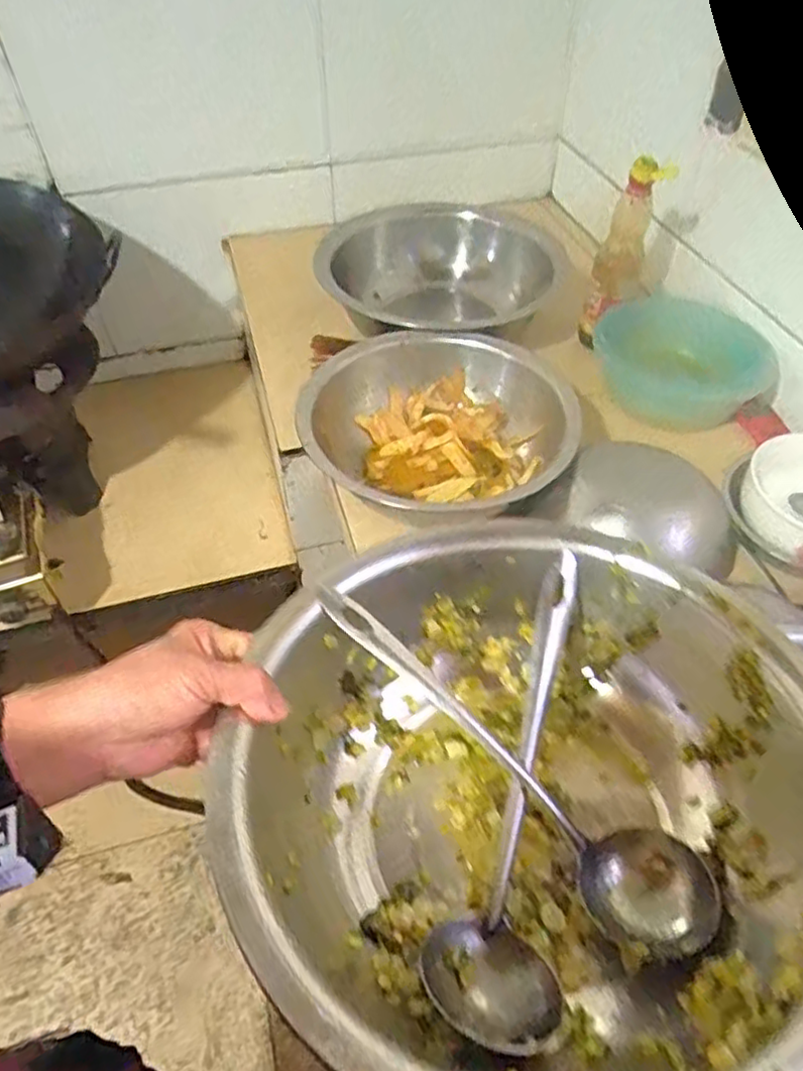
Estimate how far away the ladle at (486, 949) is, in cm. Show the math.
Endpoints: (560, 553), (541, 1050)
Real size ≈ 28.9 cm
Size in the image = sqrt((560 - 541)^2 + (1050 - 553)^2) = 497 px
Focal length ≈ 680 px
Distance = focal length * real size / size in the image = 680 * 28.9 / 497 = 39.5 cm
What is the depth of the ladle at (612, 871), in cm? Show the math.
Endpoints: (317, 599), (721, 896)
Real size ≈ 29.9 cm
Size in the image = sqrt((721 - 317)^2 + (896 - 599)^2) = 501 px
Distance = focal length * real size / size in the image = 680 * 29.9 / 501 = 40.6 cm
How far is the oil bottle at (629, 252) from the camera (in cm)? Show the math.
Endpoints: (644, 155), (590, 349)
Real size ≈ 27.2 cm
Size in the image = sqrt((644 - 590)^2 + (349 - 155)^2) = 201 px
Distance = focal length * real size / size in the image = 680 * 27.2 / 201 = 92.0 cm
